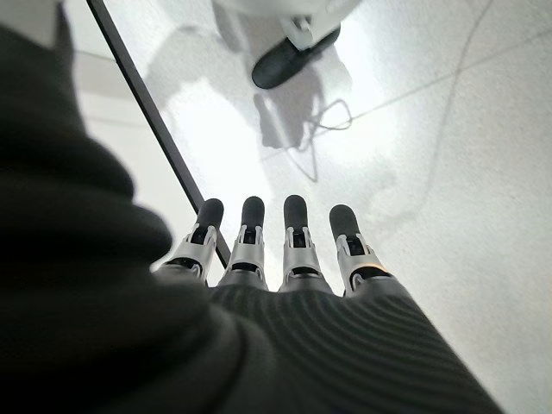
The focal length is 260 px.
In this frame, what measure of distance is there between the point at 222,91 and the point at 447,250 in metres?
0.578

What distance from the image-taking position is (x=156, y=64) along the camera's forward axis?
56.7 centimetres

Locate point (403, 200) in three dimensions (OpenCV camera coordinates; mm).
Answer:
(307, -17, 526)

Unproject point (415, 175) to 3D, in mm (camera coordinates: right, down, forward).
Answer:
(319, -66, 507)

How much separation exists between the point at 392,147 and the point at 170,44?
507 millimetres

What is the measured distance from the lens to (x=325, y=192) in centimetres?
56.1

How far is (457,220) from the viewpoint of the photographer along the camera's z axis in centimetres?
51.1

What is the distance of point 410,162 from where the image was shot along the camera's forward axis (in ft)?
1.648

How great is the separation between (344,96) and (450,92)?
17.9 cm

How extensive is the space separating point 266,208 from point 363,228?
21.9 cm

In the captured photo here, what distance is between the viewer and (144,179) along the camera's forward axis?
43.6 cm

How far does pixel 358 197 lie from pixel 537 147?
309 mm

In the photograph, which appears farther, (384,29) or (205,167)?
(205,167)

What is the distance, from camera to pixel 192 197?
0.548 m

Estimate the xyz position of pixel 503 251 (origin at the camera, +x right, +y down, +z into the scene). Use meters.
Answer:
(0.498, 0.085, 0.505)

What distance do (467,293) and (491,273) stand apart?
62mm

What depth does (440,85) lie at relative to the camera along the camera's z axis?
0.453 meters

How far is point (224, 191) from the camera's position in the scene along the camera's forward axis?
2.025ft

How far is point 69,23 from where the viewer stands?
15.83 inches
